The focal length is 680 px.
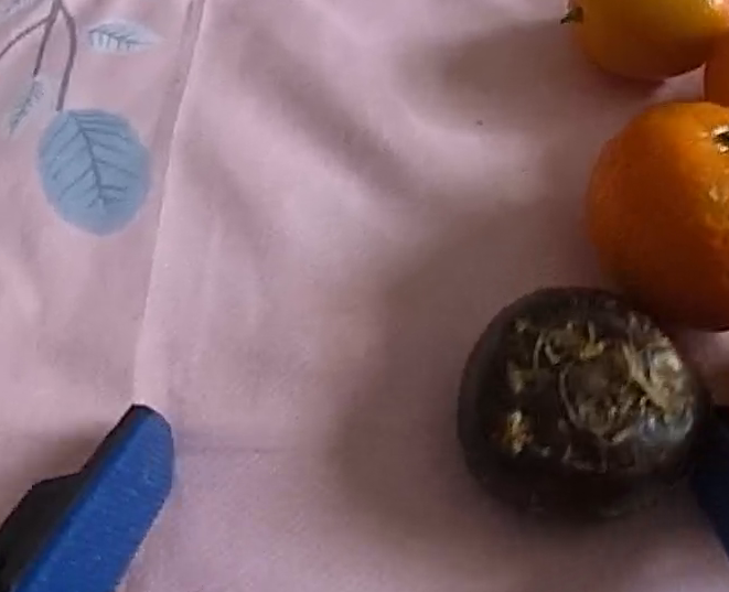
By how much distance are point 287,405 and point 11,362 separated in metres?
0.062

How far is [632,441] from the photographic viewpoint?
3.69 inches

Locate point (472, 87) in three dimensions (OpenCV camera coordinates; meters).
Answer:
(0.026, -0.050, 0.155)

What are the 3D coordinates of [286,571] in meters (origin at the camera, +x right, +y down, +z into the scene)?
(-0.014, 0.047, 0.108)

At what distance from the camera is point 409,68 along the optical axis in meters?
0.159

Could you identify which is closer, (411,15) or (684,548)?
(684,548)

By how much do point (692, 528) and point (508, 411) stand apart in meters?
0.042

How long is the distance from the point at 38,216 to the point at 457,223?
3.84 inches

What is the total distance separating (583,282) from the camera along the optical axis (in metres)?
0.129

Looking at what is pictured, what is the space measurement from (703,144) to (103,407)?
12.1cm

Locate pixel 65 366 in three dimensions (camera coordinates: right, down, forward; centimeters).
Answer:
(-6.1, 1.6, 13.0)

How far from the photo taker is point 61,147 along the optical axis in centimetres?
15.7

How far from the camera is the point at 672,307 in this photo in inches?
4.20

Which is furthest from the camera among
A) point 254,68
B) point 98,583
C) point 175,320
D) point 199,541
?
point 254,68

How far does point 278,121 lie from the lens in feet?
0.506

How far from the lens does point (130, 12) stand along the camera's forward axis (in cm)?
17.9

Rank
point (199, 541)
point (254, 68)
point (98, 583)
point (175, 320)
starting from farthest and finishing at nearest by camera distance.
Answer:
point (254, 68), point (175, 320), point (199, 541), point (98, 583)

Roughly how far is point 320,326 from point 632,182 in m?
0.063

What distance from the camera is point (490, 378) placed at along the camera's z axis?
0.346 feet

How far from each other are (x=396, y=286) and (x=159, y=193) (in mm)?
59

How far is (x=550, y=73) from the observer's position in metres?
0.155

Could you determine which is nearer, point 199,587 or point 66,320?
point 199,587
